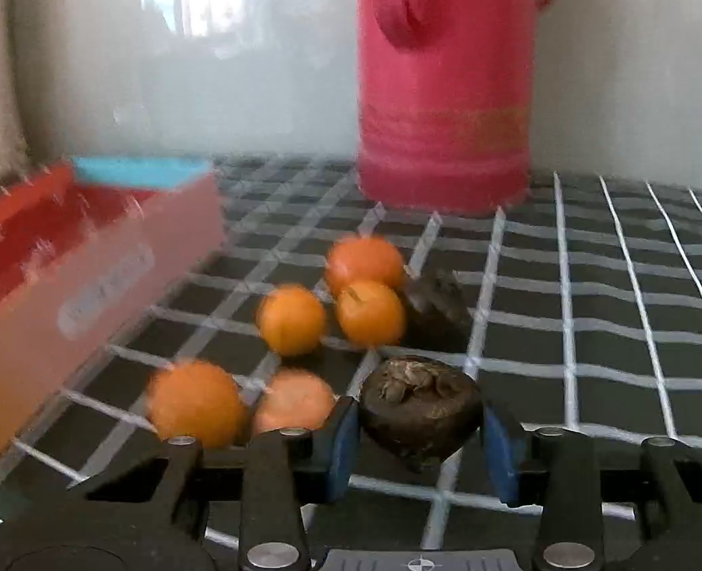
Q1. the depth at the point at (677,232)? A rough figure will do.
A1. approximately 33 cm

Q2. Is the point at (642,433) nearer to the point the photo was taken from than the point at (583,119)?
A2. yes

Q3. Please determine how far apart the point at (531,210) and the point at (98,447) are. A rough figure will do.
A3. approximately 34 cm

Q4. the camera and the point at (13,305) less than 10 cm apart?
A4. no

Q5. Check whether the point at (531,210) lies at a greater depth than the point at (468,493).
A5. yes

